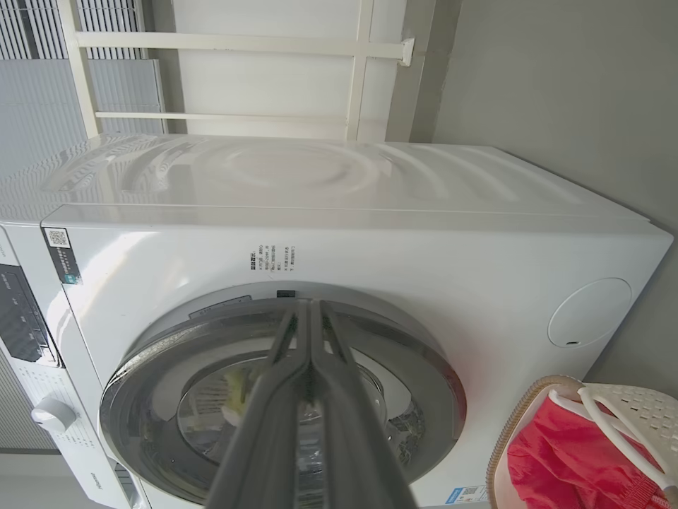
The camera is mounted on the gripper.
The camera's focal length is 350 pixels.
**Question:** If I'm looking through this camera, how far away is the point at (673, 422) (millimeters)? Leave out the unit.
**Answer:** 350

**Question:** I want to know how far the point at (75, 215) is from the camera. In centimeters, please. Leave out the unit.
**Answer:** 31.5

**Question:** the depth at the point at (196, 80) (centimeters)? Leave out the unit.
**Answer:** 95.1

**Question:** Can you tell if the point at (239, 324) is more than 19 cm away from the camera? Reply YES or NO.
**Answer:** YES

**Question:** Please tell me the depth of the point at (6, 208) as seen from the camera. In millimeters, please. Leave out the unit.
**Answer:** 319

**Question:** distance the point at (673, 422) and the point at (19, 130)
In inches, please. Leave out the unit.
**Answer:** 59.4

